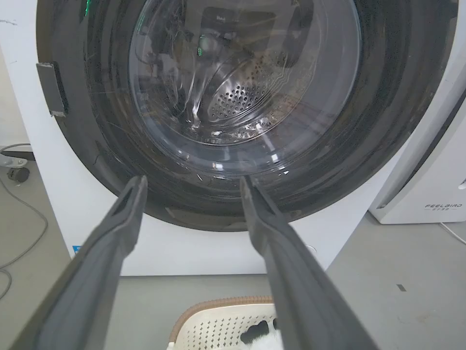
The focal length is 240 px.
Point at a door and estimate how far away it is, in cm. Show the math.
Pixel: (394, 96)
Edge pixels: (55, 115), (422, 115)
Span in pixels = 422 - 55 = 367 px
Actual span ≈ 47.5 cm
Distance = focal length * actual span / span in pixels = 240 * 47.5 / 367 = 31.1 cm
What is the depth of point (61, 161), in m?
0.367
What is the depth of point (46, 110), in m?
0.317
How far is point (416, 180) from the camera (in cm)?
66.4
